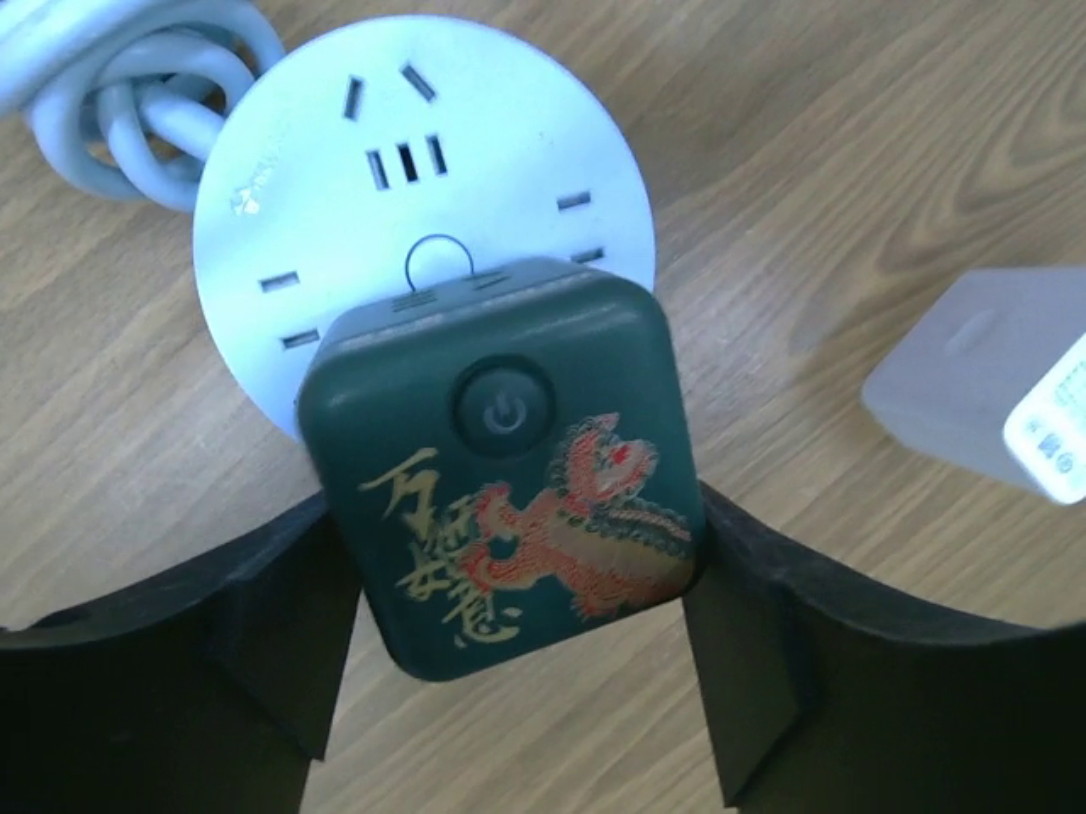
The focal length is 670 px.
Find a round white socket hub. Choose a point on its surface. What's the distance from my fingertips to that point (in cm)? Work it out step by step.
Where the fingertips would meet: pixel (521, 488), depth ≈ 14.9 cm
Round white socket hub: pixel (409, 153), depth ≈ 13.1 cm
Forward = object depth - fingertip depth = 13.1 - 14.9 = -1.8 cm
Right of the fingertips ≈ -2.2 cm
Down from the fingertips ≈ -6.8 cm
Distance = √(forward² + right² + down²) = √((-1.8)² + (-2.2)² + (-6.8)²) = 7.4 cm
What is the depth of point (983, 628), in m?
0.06
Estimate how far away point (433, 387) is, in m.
0.09
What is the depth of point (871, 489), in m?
0.21
